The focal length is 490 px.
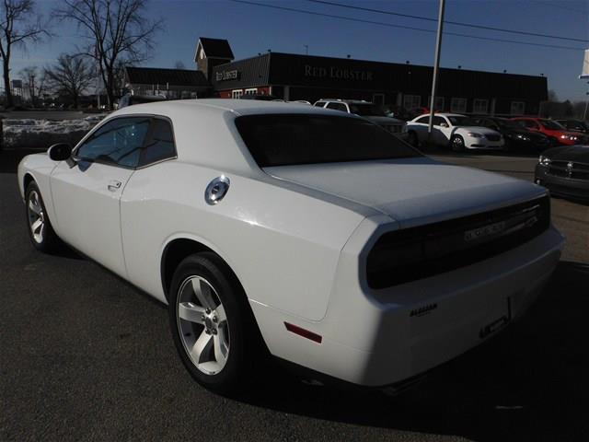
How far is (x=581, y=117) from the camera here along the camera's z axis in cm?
5719

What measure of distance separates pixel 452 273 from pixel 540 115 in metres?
52.0

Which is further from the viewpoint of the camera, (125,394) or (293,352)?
(125,394)

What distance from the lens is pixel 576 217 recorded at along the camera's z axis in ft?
23.5

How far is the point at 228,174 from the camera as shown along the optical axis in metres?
2.51

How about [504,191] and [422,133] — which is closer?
[504,191]

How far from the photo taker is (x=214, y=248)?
7.84 ft

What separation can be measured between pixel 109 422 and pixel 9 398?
598 millimetres

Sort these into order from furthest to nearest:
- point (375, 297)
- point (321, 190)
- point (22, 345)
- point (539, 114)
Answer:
point (539, 114), point (22, 345), point (321, 190), point (375, 297)

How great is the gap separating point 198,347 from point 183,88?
5141 centimetres

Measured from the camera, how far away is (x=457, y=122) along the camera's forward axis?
19.9 meters

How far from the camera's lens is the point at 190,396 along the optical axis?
256cm

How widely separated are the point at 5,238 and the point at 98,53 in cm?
4905

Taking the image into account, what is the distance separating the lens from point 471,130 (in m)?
18.6

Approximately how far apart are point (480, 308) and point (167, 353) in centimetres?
186

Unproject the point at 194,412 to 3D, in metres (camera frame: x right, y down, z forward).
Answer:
(-0.49, 0.94, 2.42)

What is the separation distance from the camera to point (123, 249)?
10.2 ft

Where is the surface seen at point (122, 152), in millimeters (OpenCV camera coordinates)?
(-1178, -470, 3373)

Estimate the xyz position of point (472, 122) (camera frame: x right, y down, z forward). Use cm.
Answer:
(732, -403, 2020)

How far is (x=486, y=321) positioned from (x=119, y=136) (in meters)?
2.71

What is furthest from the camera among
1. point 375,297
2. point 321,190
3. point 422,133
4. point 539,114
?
point 539,114

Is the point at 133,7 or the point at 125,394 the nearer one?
the point at 125,394

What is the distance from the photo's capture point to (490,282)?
2176 millimetres
